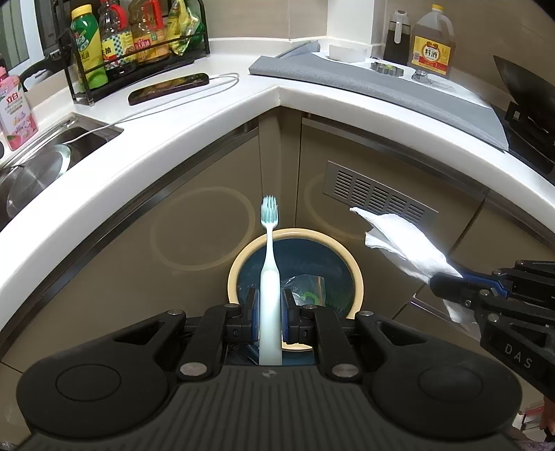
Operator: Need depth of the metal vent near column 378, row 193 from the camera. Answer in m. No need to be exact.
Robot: The metal vent near column 378, row 193 sits about 0.44m away.
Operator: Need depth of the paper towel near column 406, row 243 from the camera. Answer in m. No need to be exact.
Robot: The paper towel near column 406, row 243 sits about 0.17m away.
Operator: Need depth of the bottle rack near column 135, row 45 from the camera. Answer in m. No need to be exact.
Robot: The bottle rack near column 135, row 45 sits about 0.49m away.
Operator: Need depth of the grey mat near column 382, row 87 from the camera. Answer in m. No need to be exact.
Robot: The grey mat near column 382, row 87 sits about 0.37m away.
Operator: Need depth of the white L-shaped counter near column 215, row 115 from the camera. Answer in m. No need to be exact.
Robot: The white L-shaped counter near column 215, row 115 sits about 0.33m away.
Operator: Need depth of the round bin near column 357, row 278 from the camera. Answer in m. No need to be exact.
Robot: The round bin near column 357, row 278 sits about 0.52m away.
